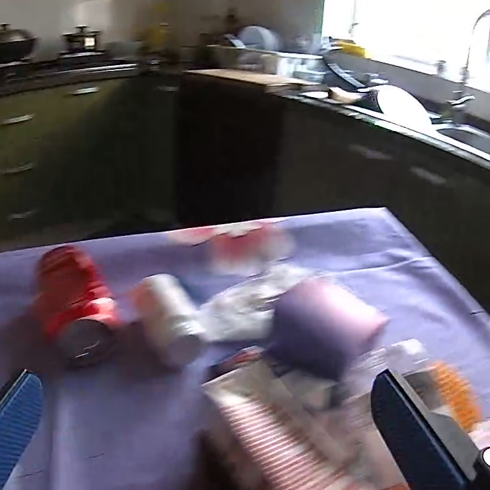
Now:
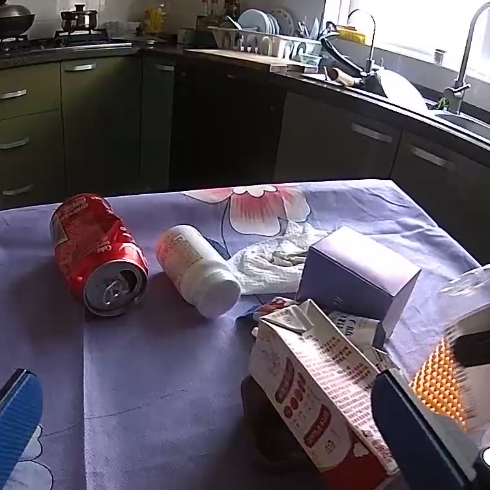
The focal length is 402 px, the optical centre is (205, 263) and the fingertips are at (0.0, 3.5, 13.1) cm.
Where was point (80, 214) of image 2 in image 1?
[60, 266]
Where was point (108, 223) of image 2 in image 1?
[84, 277]
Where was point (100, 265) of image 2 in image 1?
[72, 321]
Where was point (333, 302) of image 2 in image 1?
[294, 355]
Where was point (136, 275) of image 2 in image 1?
[108, 328]
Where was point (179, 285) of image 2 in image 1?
[151, 335]
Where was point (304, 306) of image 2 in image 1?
[252, 370]
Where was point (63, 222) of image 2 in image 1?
[45, 273]
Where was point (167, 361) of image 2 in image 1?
[136, 408]
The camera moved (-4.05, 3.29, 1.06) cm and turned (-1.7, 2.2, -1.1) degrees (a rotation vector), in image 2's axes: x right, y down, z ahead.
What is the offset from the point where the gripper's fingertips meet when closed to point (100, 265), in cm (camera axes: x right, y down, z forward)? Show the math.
Same point in image 1: (72, 321)
Lens distortion: too large to triangulate
Depth ≈ 29.4 cm
Right of the camera ≈ -7.9 cm
Down from the camera ≈ 0.1 cm
Offset = (right, down, depth) - fingertips = (-7.9, 0.1, 29.4) - (0.0, 3.5, 13.1) = (-7.9, -3.4, 16.3) cm
Between the fingers? no
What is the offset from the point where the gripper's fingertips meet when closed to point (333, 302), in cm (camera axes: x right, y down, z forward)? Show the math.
Same point in image 1: (294, 355)
Lens distortion: small
With the camera's turn undone = (294, 355) rotated by (1.7, -2.2, 1.1) degrees = (276, 343)
Parallax in x = 276 - 333 = -57 px
Pixels from centre = 276 - 205 = 71 px
Depth = (focal length · move right - pixels from centre · move ahead) / parallax = (402 · (-4.05) - 71 · 1.06) / (-57) = (-1628.1 - 75.26) / (-57) = -1703.36 / (-57) = 29.9 cm
Right of the camera ≈ 9.9 cm
Down from the camera ≈ 3.0 cm
Offset = (right, down, depth) - fingertips = (9.9, 3.0, 29.9) - (0.0, 3.5, 13.1) = (9.9, -0.5, 16.8) cm
Between the fingers? no
